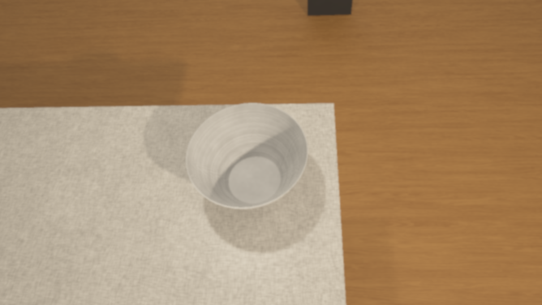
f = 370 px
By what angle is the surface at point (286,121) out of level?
68°
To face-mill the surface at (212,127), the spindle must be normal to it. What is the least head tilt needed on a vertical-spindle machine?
67°
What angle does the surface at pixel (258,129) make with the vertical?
27°
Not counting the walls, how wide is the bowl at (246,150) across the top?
225 millimetres
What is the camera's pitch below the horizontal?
58°
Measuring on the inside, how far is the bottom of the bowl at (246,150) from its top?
115 millimetres
